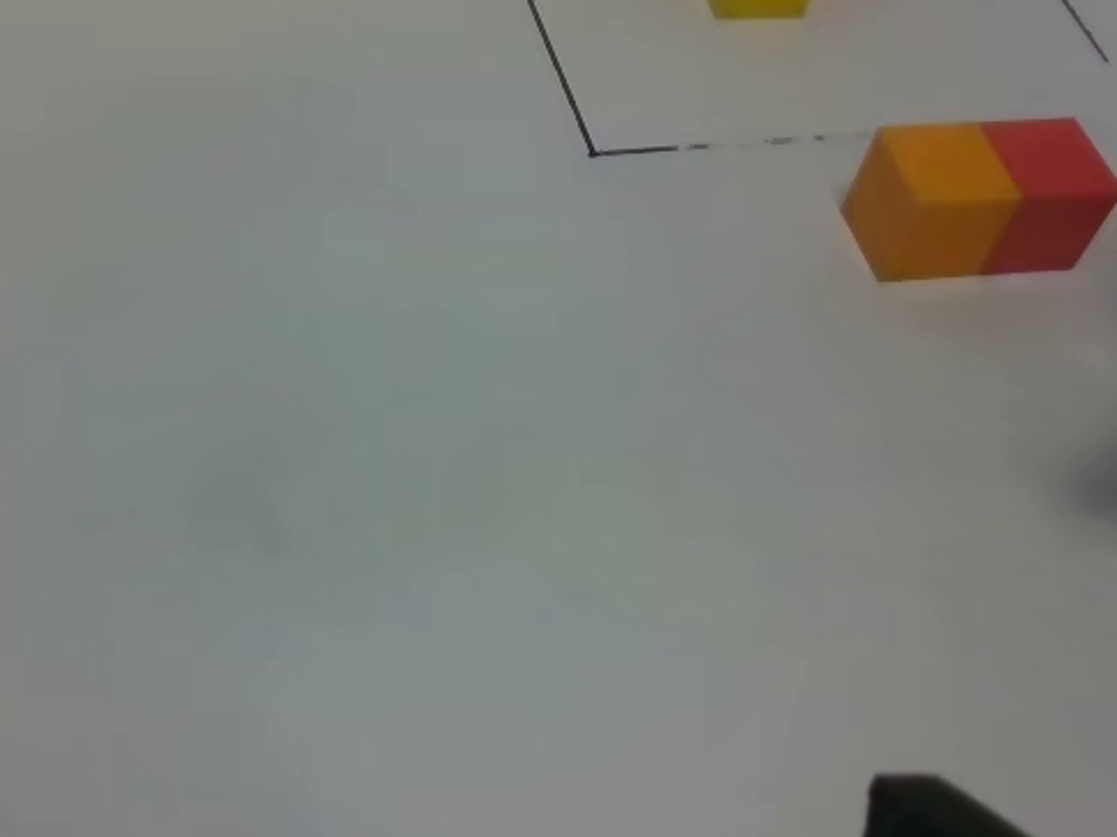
1. Looking through the camera, how would the red block at (1067, 186) have to move, left/right, up/down and forward/back, to end up at the orange block at (930, 205)?
(A) left: 5 cm, down: 1 cm, back: 0 cm
(B) right: 5 cm, down: 1 cm, back: 0 cm
(A)
2. Does the width of the orange block at (930, 205) exceed 2.8 cm?
(A) Yes
(B) No
(A)
